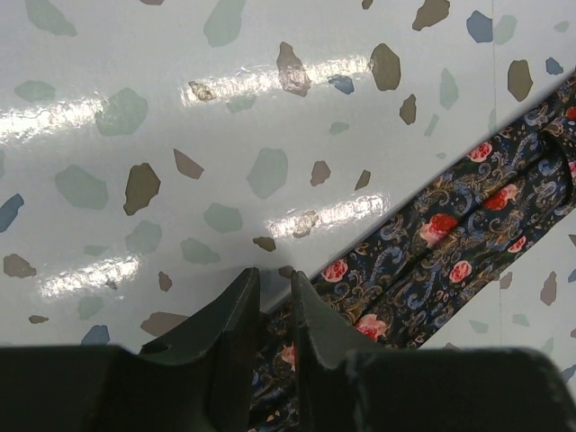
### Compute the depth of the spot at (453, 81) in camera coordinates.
approx. 0.156 meters

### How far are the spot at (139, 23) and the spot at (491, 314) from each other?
approx. 0.216 meters

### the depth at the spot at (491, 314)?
approx. 0.193 meters

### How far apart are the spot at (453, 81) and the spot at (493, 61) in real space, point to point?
approx. 0.023 meters

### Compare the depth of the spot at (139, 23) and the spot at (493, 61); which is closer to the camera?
the spot at (139, 23)

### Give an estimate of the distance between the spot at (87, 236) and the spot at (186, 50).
approx. 0.078 meters

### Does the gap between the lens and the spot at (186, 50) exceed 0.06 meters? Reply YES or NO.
YES

